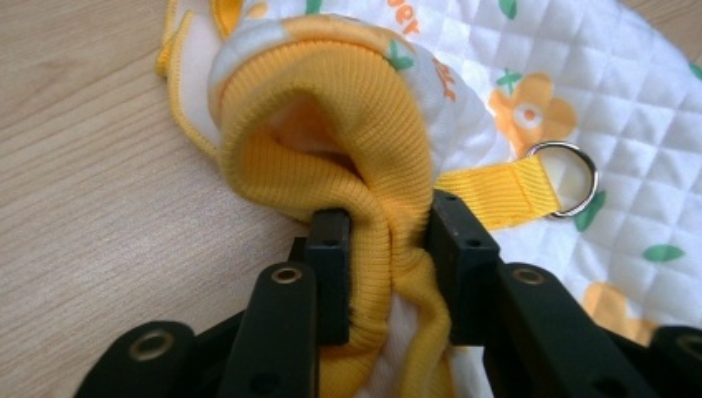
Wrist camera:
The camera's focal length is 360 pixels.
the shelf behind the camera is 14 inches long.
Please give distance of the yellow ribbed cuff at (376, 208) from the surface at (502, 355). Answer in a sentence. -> They're about 4 centimetres apart.
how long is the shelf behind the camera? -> it's 14 inches long.
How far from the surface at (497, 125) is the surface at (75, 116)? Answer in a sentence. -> My estimate is 13 centimetres.
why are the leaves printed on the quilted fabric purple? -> they aren't purple, the printed leaves are green.
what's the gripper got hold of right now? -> it's pinching the yellow ribbed edge of a quilted piece of fabric.
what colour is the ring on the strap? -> silver
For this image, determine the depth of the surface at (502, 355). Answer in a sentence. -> Its depth is about 7 centimetres.
